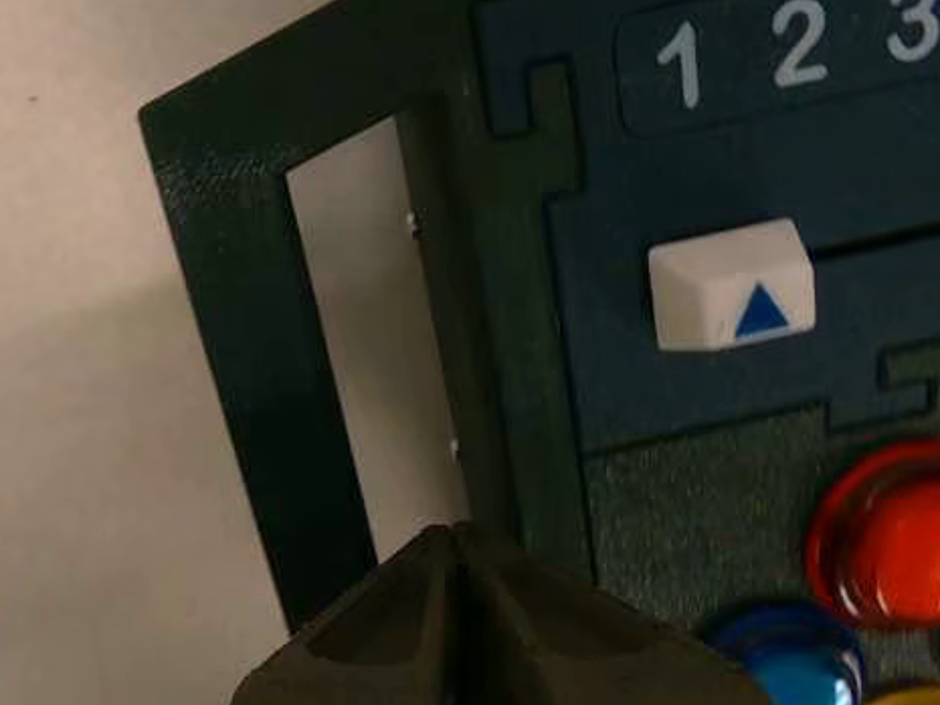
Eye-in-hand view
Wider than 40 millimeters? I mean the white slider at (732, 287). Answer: Nope
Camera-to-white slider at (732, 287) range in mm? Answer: The camera is 107 millimeters from the white slider at (732, 287).
